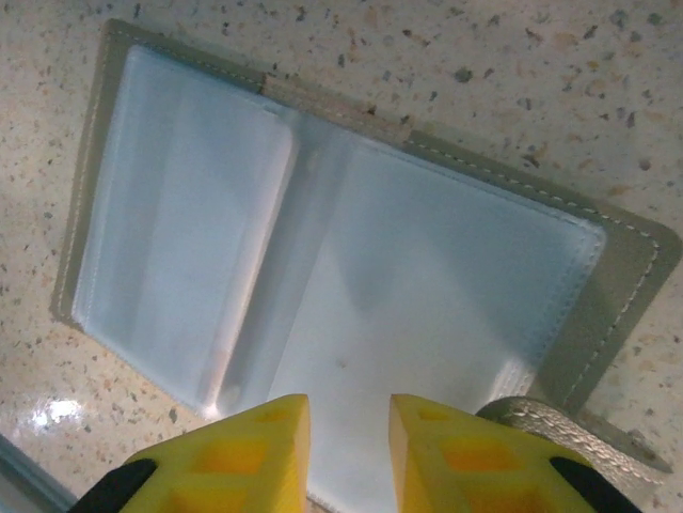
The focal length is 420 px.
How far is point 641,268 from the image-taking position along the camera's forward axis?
8.4cm

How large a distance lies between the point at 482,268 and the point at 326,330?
1.61 inches

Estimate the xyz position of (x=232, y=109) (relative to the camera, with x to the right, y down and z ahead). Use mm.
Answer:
(-29, -39, 108)

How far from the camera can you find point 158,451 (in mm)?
67

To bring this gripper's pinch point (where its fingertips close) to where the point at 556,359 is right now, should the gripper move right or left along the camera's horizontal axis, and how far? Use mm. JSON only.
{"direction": "right", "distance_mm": 44}

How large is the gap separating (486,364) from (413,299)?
0.021m

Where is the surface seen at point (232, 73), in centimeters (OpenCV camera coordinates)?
(-3.2, -5.3, 11.8)

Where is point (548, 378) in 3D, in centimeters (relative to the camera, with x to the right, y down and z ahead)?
(4.4, 2.5, 8.8)

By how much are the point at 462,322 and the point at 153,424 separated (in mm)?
118

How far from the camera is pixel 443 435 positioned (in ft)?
0.233

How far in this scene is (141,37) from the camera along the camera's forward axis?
0.424ft

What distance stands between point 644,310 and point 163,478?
0.094 m

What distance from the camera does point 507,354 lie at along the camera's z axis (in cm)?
9.0

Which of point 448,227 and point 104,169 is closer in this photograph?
point 448,227

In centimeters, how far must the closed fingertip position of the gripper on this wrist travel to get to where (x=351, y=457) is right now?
2.2

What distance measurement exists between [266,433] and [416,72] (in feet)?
0.277

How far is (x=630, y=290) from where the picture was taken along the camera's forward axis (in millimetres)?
85

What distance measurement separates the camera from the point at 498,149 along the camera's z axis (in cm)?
9.3

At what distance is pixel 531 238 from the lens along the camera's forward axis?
0.089 m

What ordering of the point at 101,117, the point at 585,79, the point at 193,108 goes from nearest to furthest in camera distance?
the point at 585,79 → the point at 193,108 → the point at 101,117

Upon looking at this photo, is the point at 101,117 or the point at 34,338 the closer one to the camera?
the point at 101,117

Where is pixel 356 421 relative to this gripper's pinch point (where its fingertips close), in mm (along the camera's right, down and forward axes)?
(2, 6, 12)

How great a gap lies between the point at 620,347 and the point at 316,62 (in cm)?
9.8

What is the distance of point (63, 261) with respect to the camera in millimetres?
157

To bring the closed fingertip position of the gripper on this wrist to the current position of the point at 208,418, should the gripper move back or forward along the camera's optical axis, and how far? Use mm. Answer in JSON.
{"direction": "forward", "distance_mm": 33}

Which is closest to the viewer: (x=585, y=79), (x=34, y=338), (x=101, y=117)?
(x=585, y=79)

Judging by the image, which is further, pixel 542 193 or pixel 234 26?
pixel 234 26
